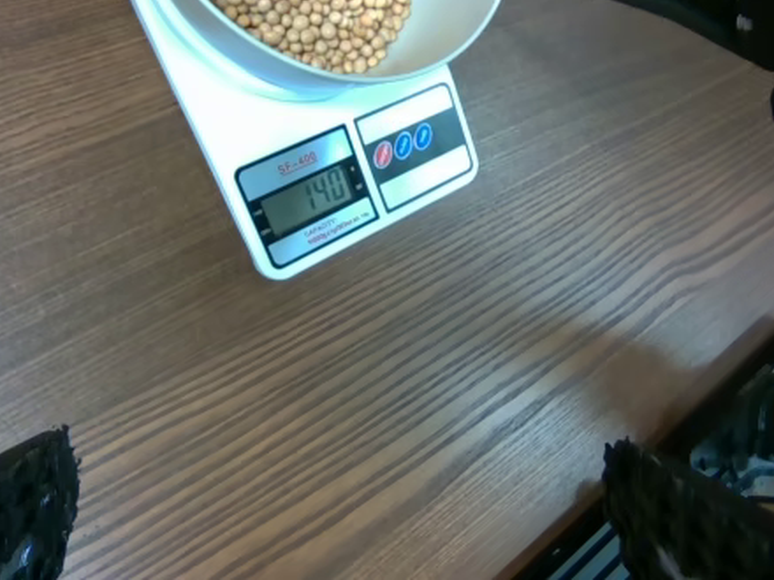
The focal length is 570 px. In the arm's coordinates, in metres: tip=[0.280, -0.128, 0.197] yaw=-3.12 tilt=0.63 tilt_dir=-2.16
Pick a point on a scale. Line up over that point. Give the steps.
Scale: pixel (331, 160)
Where the gripper would land: (192, 348)
Gap right in the image ~ 0.067 m
Gap up in the image ~ 0.099 m
Image right, in the arm's axes = (cos(yaw), sin(yaw)) = (cos(-3.12), sin(-3.12)) = (-1.000, -0.022)
Image up, in the arm's axes = (-sin(yaw), cos(yaw)) = (0.022, -1.000)
Move = gap right * image right + gap up * image up = 0.067 * (-1.000, -0.022) + 0.099 * (0.022, -1.000) = (-0.065, -0.100) m
Goal = tip + move = (0.280, -0.128) + (-0.065, -0.100) = (0.215, -0.228) m
Distance to move = sqrt((-0.065)**2 + (-0.100)**2) = 0.119 m
Lined up before the move (within 0.02 m)? 0.119 >= 0.02, so no
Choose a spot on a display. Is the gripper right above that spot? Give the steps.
Display: pixel (315, 194)
Where the gripper would land: (192, 348)
Gap right in the image ~ 0.059 m
Gap up in the image ~ 0.081 m
Image right, in the arm's axes = (cos(yaw), sin(yaw)) = (cos(-3.12), sin(-3.12)) = (-1.000, -0.022)
Image up, in the arm's axes = (-sin(yaw), cos(yaw)) = (0.022, -1.000)
Move = gap right * image right + gap up * image up = 0.059 * (-1.000, -0.022) + 0.081 * (0.022, -1.000) = (-0.057, -0.082) m
Goal = tip + move = (0.280, -0.128) + (-0.057, -0.082) = (0.223, -0.210) m
Distance to move = sqrt((-0.057)**2 + (-0.082)**2) = 0.100 m
Lined up (within 0.02 m)? 0.100 >= 0.02, so no
